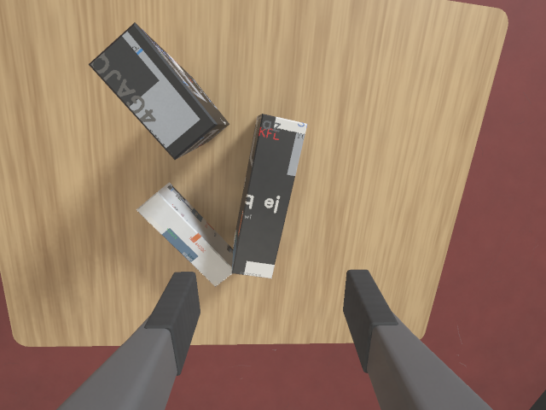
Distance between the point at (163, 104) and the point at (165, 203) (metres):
0.105
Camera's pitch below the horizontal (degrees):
73
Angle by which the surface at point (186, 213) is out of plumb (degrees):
1
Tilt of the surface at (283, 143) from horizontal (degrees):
0
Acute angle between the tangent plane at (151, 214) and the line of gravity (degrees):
90
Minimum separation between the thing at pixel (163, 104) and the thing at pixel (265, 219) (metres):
0.019
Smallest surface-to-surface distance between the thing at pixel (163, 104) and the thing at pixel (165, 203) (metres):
0.045
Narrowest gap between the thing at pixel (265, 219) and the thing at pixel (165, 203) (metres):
0.006
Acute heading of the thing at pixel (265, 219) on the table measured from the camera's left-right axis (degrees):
78
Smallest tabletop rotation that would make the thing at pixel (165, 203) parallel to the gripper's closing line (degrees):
52
